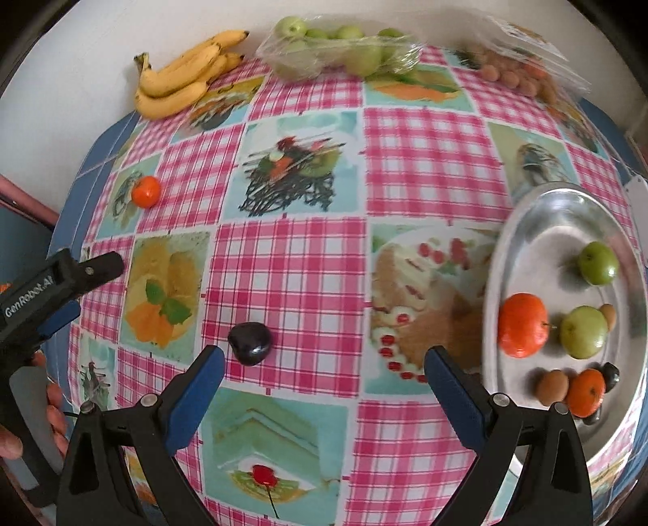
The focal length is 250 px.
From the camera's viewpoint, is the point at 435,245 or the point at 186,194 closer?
the point at 435,245

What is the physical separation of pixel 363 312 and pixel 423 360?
1.93 inches

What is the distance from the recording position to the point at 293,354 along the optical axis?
0.16 meters

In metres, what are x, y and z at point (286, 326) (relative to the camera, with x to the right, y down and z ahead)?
(-0.024, 0.032, 0.161)

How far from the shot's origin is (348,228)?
0.553 ft

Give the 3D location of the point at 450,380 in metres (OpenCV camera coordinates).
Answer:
(0.050, 0.040, 0.082)

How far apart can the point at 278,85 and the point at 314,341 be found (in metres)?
0.29

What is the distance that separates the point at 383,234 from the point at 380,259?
0.70 inches

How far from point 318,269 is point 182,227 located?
137 millimetres

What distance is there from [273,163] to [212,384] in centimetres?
17.9

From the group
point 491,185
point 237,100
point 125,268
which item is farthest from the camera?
point 237,100

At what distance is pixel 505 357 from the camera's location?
0.12 metres

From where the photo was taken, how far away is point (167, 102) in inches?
9.61

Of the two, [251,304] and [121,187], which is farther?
[121,187]

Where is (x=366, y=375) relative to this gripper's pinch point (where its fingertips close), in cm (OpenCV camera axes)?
(2.6, 2.4, 1.5)

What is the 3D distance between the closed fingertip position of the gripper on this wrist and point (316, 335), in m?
0.03

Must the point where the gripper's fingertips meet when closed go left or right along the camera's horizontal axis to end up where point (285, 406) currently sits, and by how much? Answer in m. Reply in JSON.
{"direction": "left", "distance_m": 0.026}

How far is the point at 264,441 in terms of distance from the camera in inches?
5.63

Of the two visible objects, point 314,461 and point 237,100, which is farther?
point 237,100

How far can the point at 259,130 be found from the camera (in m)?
0.21

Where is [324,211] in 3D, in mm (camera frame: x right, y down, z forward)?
(1, -48, 175)

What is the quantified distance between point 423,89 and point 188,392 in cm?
30.6

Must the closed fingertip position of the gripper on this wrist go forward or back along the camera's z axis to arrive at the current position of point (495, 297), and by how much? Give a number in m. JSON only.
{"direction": "back", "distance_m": 0.019}

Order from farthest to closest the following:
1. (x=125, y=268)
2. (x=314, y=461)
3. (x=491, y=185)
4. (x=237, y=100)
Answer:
1. (x=237, y=100)
2. (x=125, y=268)
3. (x=491, y=185)
4. (x=314, y=461)

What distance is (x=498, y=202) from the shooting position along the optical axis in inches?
5.98

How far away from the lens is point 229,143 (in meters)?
0.21

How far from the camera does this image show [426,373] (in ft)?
0.35
